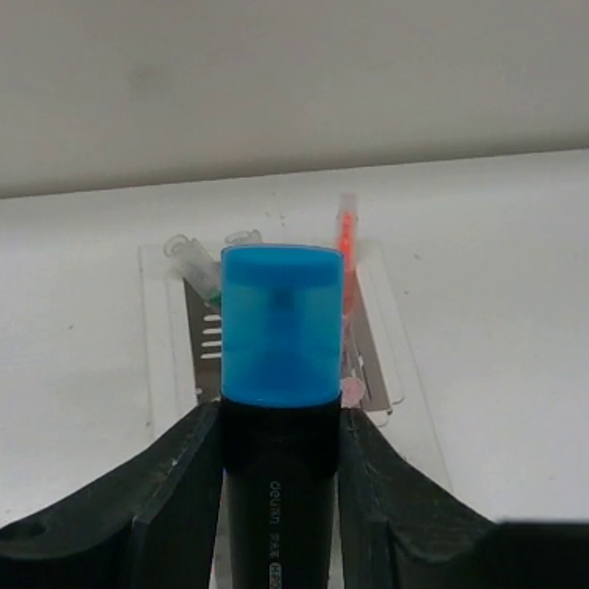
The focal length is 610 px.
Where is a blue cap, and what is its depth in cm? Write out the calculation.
Location: (281, 292)
Edges: (282, 245), (282, 407)
Apparent span = 407 - 245 = 162 px
Actual span: about 3.4 cm
Distance = focal length * actual span / apparent span = 610 * 3.4 / 162 = 12.8 cm
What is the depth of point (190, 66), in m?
0.364
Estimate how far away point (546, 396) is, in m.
0.406
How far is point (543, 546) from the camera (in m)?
0.036
